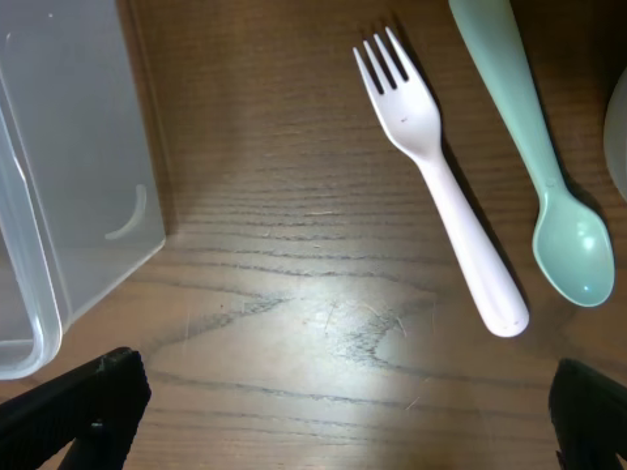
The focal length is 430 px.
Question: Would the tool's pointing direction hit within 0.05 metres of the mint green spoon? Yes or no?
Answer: No

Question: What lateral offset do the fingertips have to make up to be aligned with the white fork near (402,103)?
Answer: The horizontal offset in the image from the tool tip to the white fork is 0.026 metres to the right.

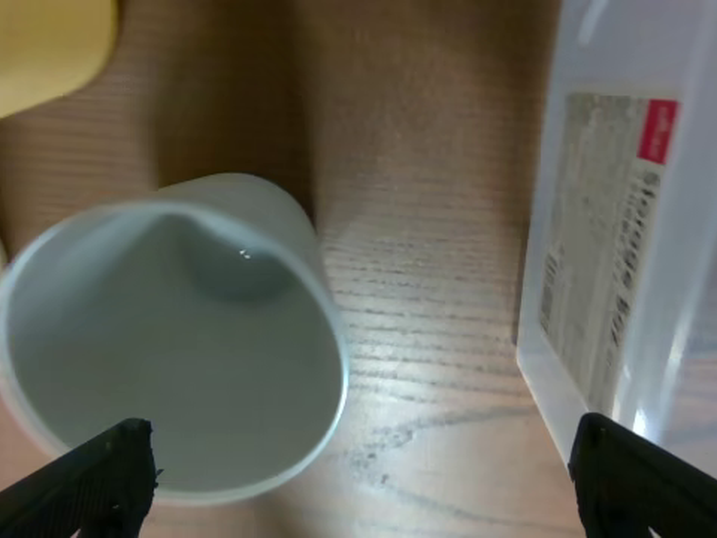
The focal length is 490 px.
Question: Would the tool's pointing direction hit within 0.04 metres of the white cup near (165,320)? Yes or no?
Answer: No

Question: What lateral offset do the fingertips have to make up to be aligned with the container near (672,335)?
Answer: The horizontal offset in the image from the tool tip to the container near (672,335) is 0.138 metres to the right.

